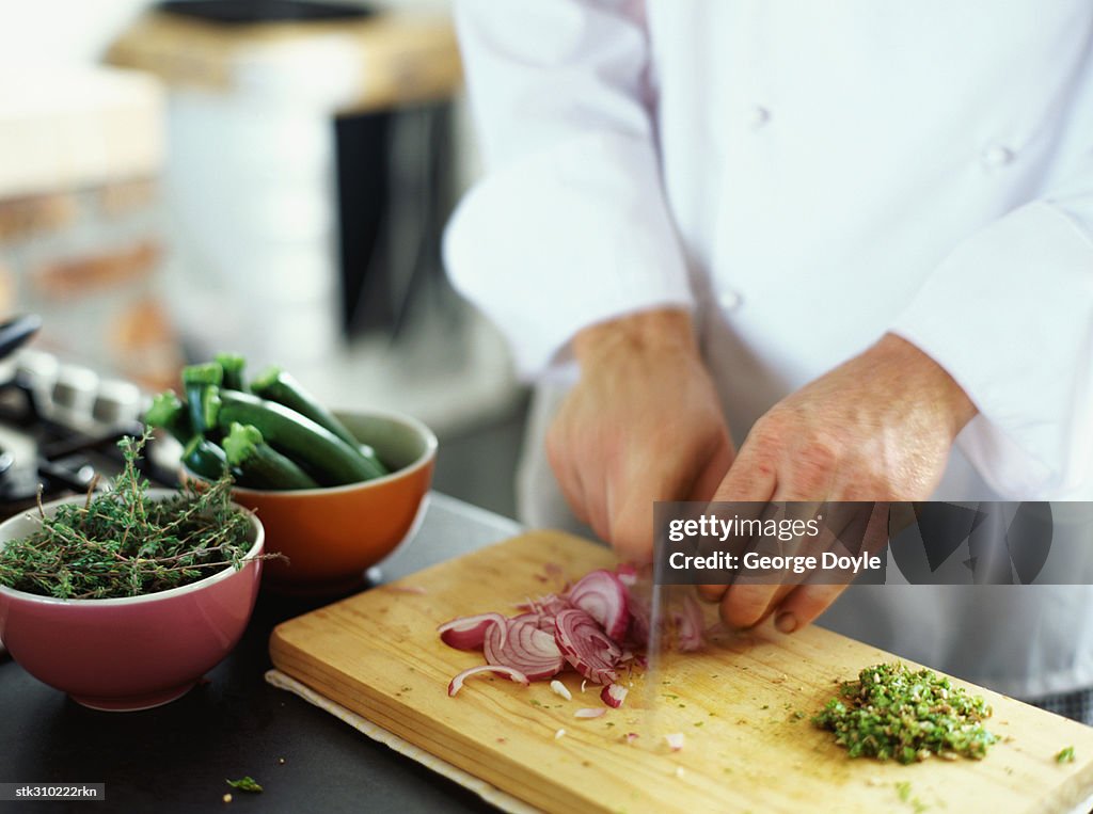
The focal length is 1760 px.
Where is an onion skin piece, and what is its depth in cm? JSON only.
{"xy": [486, 669], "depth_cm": 77.0}
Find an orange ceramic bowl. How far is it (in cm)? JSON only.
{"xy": [347, 510], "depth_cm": 82.1}
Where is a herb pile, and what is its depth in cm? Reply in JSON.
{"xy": [906, 716], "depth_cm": 72.6}
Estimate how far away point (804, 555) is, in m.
0.789
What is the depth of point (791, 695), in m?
0.761
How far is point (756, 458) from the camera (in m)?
0.794
